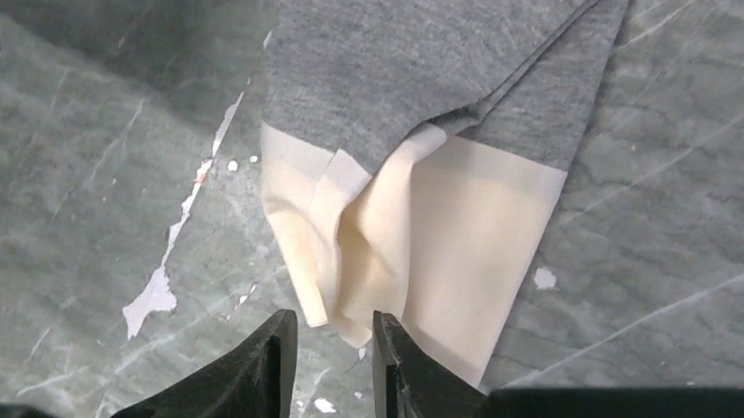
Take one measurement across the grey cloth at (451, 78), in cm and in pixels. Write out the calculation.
Actual size ≈ 9.3 cm
Endpoints: (269, 78), (600, 78)
Apparent size = 600 − 269 = 331 px
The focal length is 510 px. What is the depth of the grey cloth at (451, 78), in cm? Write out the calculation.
Distance from the camera = focal length × actual size ÷ apparent size = 510 × 9.3 ÷ 331 = 14.3 cm
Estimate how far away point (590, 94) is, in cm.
13.8
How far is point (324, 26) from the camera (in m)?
0.146
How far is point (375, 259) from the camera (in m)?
0.152
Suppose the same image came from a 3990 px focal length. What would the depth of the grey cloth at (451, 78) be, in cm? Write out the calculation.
Distance from the camera = focal length × actual size ÷ apparent size = 3990 × 9.3 ÷ 331 = 112.1 cm
